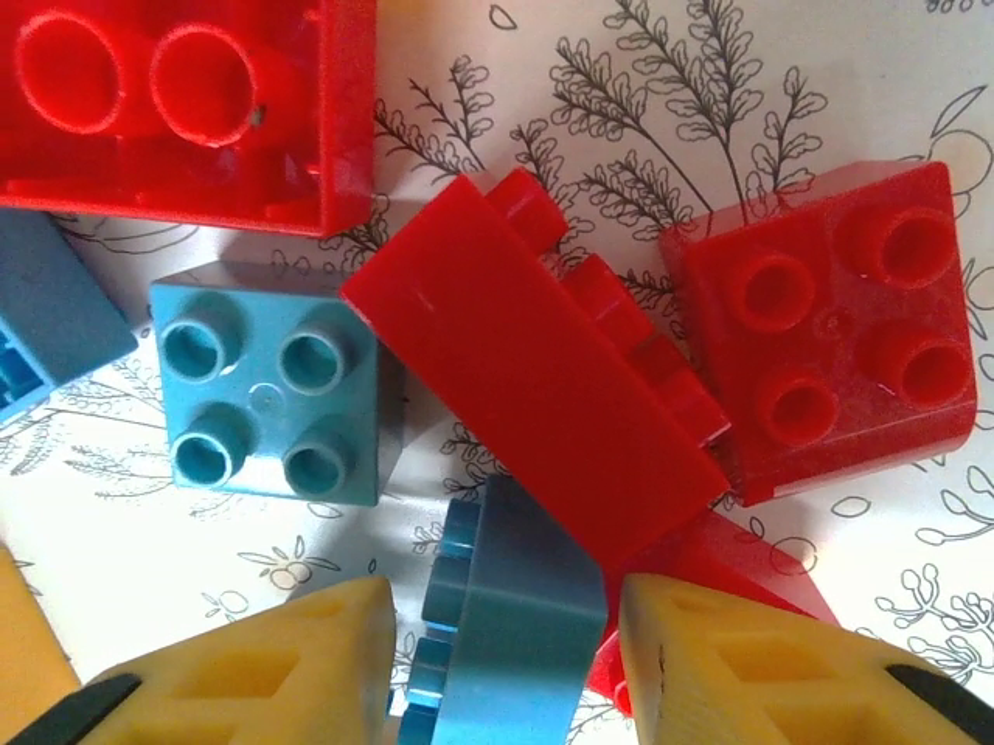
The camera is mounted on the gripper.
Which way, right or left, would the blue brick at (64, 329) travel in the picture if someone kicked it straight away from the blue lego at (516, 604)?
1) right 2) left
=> 2
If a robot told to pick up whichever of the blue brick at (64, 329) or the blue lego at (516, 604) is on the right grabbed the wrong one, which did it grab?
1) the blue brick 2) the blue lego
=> 1
